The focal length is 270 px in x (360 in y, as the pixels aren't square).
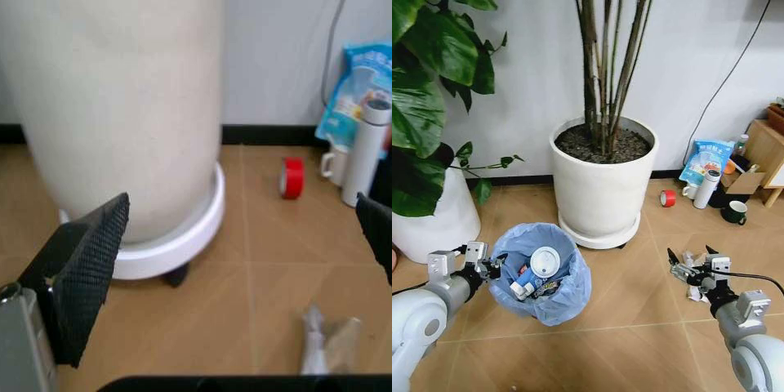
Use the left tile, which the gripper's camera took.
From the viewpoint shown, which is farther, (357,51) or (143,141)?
(357,51)

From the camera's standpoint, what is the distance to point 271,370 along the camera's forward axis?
0.477 metres

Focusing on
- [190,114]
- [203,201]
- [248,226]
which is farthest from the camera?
[248,226]

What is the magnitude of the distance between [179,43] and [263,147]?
25.04 inches

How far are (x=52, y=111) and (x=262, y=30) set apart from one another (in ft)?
2.168

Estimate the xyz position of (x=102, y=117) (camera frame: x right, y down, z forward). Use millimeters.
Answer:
(-134, -85, 390)

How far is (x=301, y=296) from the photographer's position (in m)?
0.566

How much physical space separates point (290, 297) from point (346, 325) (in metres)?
0.116

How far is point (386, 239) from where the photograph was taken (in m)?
0.091

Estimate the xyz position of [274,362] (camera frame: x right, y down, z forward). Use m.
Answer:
(0.150, 0.236, 0.485)

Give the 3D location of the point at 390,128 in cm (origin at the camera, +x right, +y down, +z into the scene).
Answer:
(52.1, -13.5, 66.3)

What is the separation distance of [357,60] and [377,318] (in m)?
0.557

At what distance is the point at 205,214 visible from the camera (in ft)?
1.929

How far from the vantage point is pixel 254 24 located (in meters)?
0.806

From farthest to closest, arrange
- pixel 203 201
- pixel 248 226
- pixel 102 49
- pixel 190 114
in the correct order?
pixel 248 226, pixel 203 201, pixel 190 114, pixel 102 49

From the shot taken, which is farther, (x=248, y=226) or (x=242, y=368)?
(x=248, y=226)

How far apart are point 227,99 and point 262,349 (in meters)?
0.636

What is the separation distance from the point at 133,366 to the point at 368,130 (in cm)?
67.4

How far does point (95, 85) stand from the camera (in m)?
0.369

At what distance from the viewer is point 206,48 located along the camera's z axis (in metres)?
0.423

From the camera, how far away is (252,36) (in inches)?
32.35

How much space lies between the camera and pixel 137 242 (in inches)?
21.14

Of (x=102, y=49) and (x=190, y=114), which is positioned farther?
(x=190, y=114)
